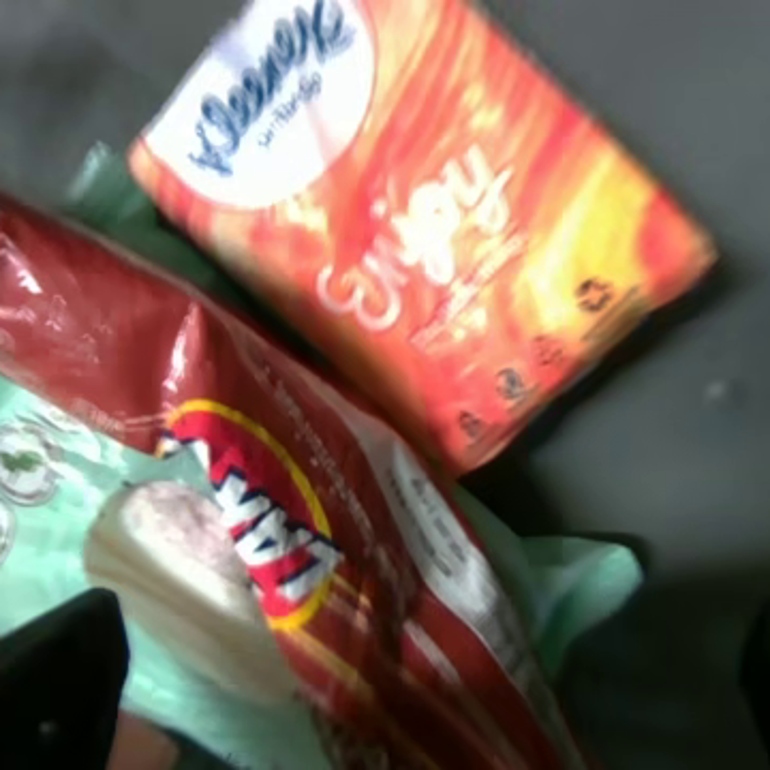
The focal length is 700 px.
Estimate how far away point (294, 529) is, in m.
0.077
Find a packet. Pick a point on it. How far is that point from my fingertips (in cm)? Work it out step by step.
Where the fingertips would meet: pixel (423, 632), depth ≈ 9.5 cm
Packet: pixel (371, 152), depth ≈ 10.0 cm
Forward = object depth - fingertip depth = 10.0 - 9.5 = 0.5 cm
Right of the fingertips ≈ -0.8 cm
Down from the fingertips ≈ -6.7 cm
Straight-line distance = sqrt(forward^2 + right^2 + down^2) = sqrt(0.5^2 + (-0.8)^2 + (-6.7)^2) = 6.8 cm
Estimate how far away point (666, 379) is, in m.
0.127
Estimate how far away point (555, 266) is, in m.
0.102
